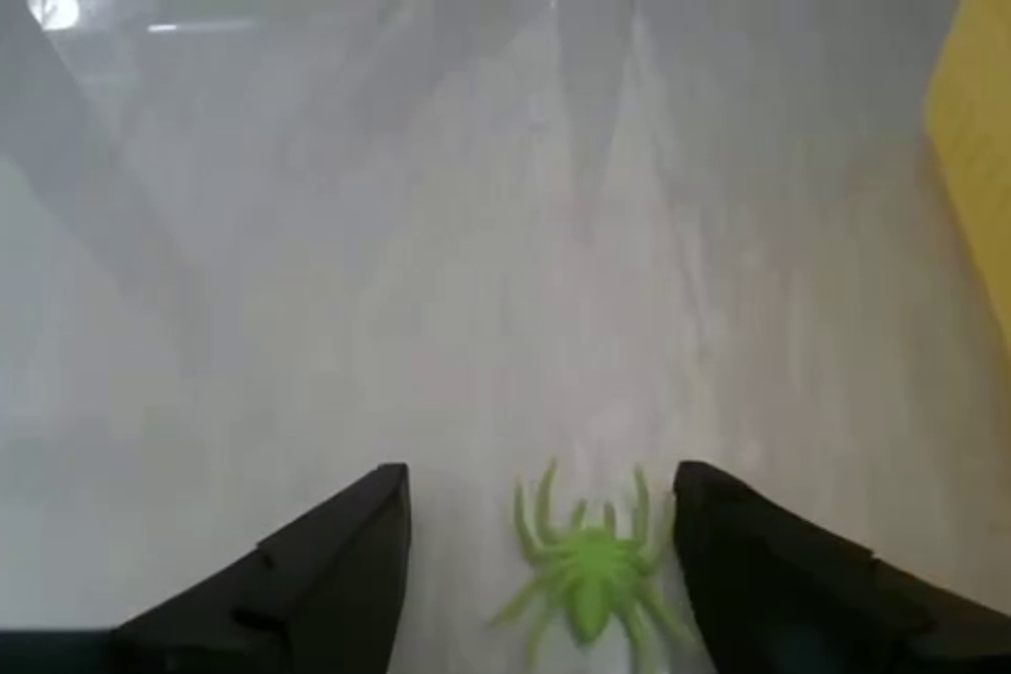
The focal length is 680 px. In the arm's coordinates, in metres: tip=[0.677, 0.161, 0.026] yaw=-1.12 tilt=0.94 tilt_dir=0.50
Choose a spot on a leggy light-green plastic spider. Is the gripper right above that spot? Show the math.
Leggy light-green plastic spider: at (590, 582)
Going straight down, the gripper lands at: (555, 508)
Gap right in the picture ≈ 0.006 m
Gap up in the picture ≈ -0.012 m
Picture right, in the arm's axes = (cos(yaw), sin(yaw)) = (cos(-1.12), sin(-1.12)) = (0.436, -0.900)
Picture up, in the arm's axes = (-sin(yaw), cos(yaw)) = (0.900, 0.436)
Move = gap right · picture right + gap up · picture up = 0.006 · (0.436, -0.900) + (-0.012) · (0.900, 0.436) = (-0.008, -0.011) m
Goal = tip + move = (0.677, 0.161) + (-0.008, -0.011) = (0.669, 0.150) m
Distance to move = √((-0.008)² + (-0.011)²) = 0.014 m
Lined up (within 0.02 m)? 0.014 < 0.02, so yes
